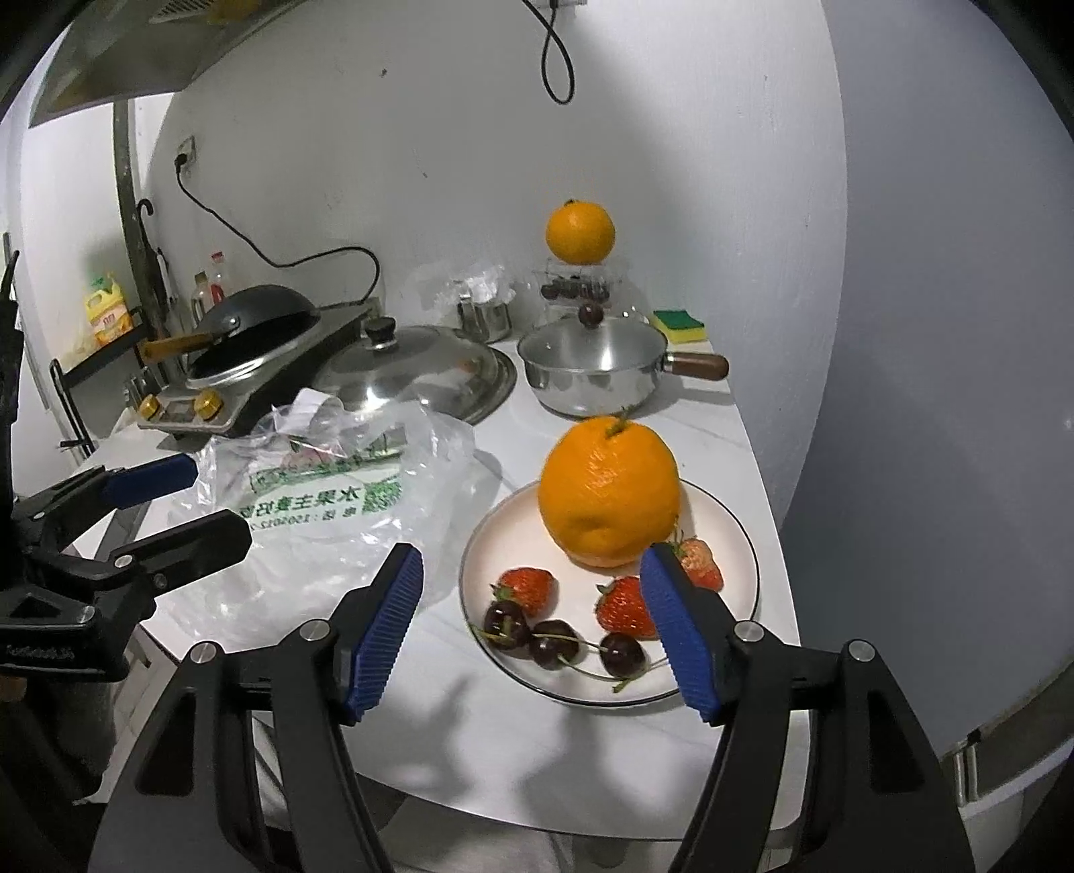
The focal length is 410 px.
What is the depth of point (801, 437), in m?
0.72
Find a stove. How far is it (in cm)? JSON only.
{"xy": [218, 401], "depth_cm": 41.5}
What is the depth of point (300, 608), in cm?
26.0
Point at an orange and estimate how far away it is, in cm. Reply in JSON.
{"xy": [609, 480], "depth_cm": 22.4}
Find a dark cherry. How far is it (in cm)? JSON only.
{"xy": [621, 653], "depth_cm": 19.2}
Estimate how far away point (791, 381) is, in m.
0.66
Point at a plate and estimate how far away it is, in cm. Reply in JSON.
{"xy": [512, 538], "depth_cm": 28.9}
